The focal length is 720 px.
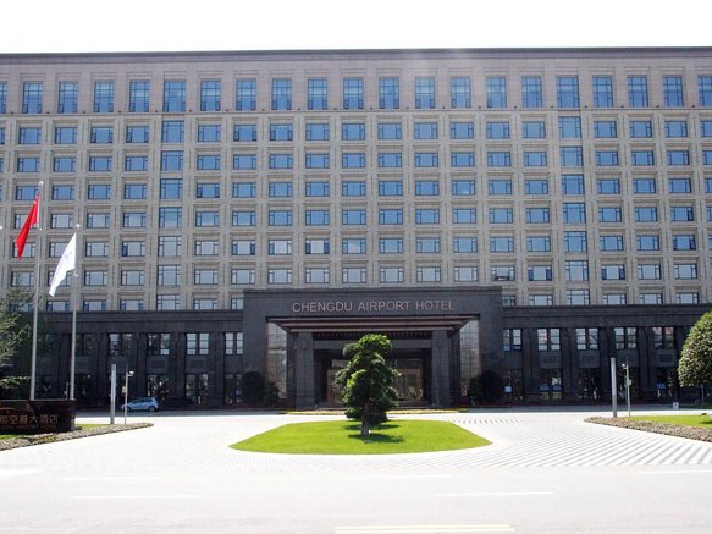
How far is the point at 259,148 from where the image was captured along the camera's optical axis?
6829cm

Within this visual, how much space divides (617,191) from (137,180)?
45.2 meters

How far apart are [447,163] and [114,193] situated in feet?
103

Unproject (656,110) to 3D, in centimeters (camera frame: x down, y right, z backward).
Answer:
(-1490, 2866, -6812)

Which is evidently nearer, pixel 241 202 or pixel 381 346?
pixel 381 346

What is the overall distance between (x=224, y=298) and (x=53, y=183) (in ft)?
64.9

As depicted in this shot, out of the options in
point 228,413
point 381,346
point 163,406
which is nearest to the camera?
point 381,346

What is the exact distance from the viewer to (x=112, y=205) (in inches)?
2677

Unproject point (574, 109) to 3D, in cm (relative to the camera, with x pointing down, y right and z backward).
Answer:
(-1506, 2091, -6857)

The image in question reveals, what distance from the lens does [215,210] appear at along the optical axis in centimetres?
6773

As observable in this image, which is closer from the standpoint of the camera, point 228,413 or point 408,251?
point 228,413

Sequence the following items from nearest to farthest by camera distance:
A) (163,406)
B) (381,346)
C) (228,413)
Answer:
(381,346)
(228,413)
(163,406)

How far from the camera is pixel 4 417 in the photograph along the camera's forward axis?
2996 cm

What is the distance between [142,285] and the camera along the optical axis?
2625 inches

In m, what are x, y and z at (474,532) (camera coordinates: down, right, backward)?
(3.51, 1.57, -9.42)

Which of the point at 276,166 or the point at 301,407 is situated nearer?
the point at 301,407

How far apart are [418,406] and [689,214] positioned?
31.6 metres

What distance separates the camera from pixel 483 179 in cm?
6765

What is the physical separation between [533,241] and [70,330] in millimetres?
42256

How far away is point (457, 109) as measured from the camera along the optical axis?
68691 millimetres

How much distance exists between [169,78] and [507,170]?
33.3 m

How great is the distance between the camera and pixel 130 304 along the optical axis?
6647 cm

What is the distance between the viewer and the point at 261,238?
219 ft
